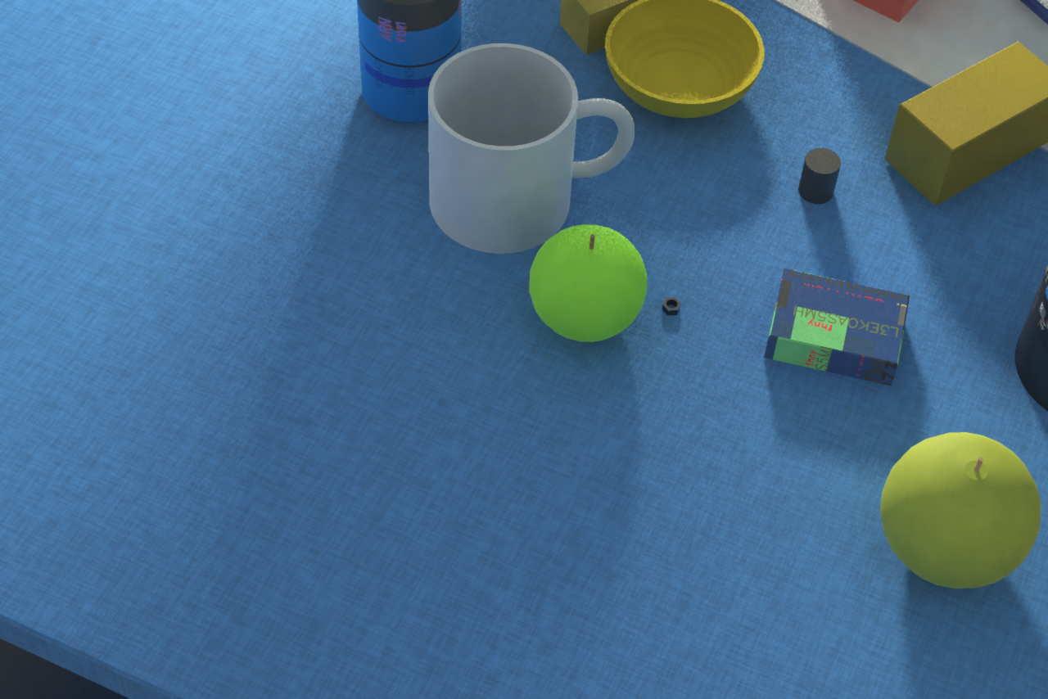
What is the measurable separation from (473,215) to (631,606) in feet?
0.845

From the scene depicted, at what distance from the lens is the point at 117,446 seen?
101.7cm

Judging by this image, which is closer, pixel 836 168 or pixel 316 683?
pixel 316 683

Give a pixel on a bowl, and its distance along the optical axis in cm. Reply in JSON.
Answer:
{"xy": [684, 56], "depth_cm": 121.1}

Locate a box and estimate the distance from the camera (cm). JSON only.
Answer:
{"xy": [837, 326], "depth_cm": 105.6}

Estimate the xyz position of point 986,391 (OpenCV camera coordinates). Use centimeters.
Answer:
(26.3, 2.4, 105.9)

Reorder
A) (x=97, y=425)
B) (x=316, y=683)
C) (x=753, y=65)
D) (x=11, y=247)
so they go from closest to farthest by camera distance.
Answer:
(x=316, y=683), (x=97, y=425), (x=11, y=247), (x=753, y=65)

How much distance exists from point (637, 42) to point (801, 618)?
42.0 centimetres

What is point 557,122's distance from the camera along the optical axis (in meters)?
1.113

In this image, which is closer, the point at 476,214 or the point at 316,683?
the point at 316,683

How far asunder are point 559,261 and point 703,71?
23.5 cm

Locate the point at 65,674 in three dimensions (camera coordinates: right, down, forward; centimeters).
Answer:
(-46.7, 33.1, 190.0)

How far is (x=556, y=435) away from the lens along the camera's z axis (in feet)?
3.381

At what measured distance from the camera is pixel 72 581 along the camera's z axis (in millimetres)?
965

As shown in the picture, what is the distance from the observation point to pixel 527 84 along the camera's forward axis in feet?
3.637

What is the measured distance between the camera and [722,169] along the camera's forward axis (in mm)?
1157

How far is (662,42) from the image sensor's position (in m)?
1.212

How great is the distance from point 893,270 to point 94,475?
1.570ft

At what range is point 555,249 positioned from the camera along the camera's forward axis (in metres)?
1.038
